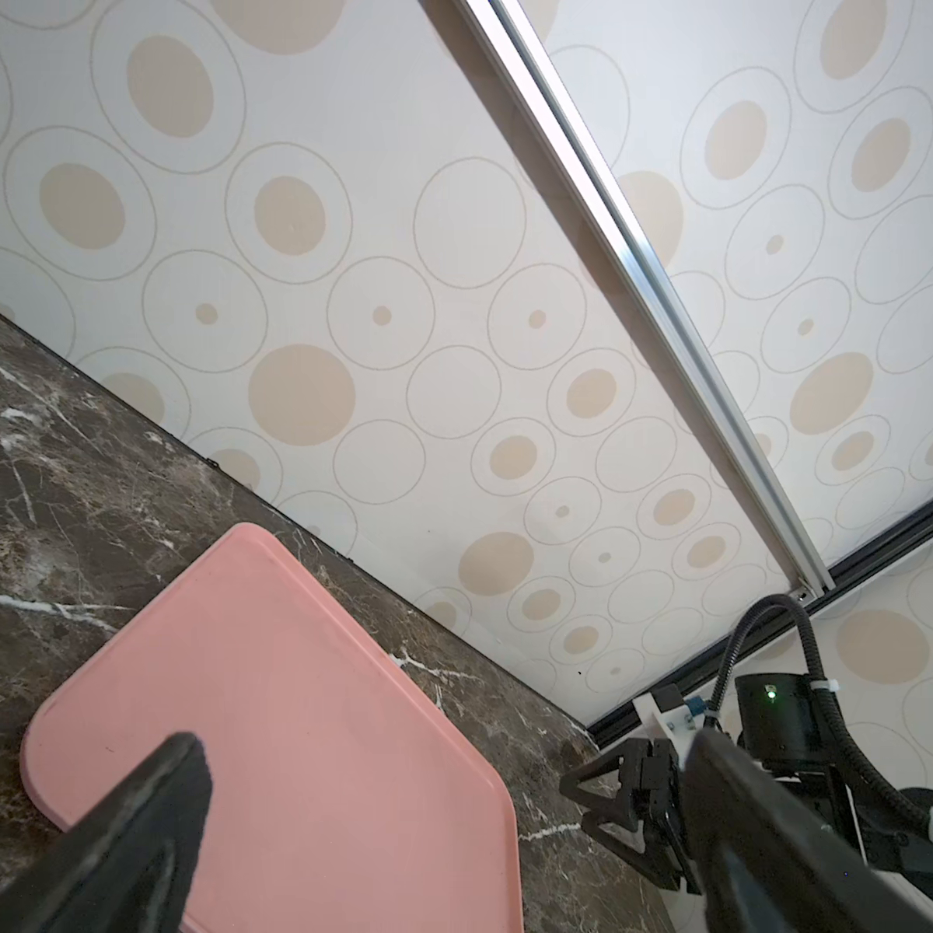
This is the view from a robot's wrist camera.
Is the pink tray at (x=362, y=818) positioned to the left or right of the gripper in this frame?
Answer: left
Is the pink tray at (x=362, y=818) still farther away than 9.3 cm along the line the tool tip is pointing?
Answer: yes
